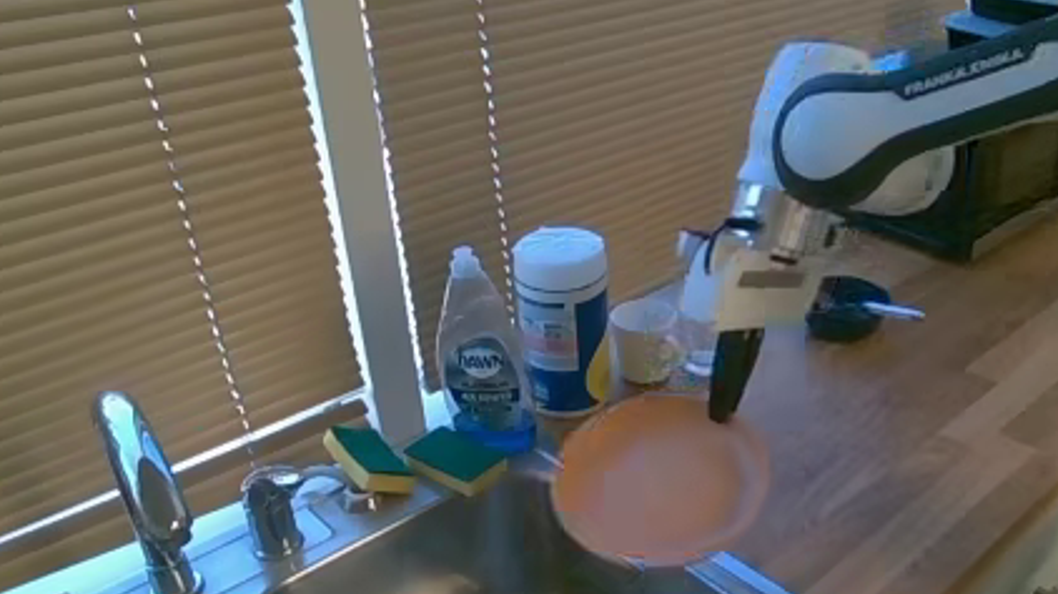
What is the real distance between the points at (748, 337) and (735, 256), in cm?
11.1
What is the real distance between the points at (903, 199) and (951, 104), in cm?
12.2
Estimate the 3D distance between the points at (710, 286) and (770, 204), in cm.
9.5
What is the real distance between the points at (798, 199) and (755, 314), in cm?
15.6
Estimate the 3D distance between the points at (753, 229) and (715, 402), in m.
0.177
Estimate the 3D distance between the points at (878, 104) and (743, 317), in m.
0.238
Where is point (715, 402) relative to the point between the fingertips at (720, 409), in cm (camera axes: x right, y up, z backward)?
-0.5, 0.8, 0.7
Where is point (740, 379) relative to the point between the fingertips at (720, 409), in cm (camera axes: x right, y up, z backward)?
1.8, 2.9, 1.5
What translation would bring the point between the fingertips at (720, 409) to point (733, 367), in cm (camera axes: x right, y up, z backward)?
0.9, 4.1, 2.9
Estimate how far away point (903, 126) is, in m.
0.718
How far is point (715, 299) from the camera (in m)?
0.847
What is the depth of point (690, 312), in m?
0.862
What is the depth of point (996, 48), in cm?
68.5
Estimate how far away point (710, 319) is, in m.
0.854
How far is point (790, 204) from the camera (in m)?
0.872
